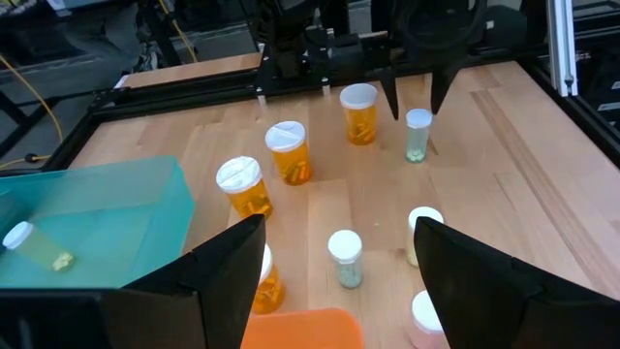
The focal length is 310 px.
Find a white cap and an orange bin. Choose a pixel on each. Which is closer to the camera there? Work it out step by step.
White cap: at (345, 241), depth ≈ 25.8 cm
Orange bin: at (325, 328), depth ≈ 22.0 cm
Compare the depths: 22.0 < 25.8
Closer to the camera: orange bin
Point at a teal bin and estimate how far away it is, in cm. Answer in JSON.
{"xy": [112, 209], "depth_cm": 40.9}
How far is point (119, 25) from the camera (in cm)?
180.7
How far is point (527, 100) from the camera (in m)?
0.421
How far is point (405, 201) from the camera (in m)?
0.344
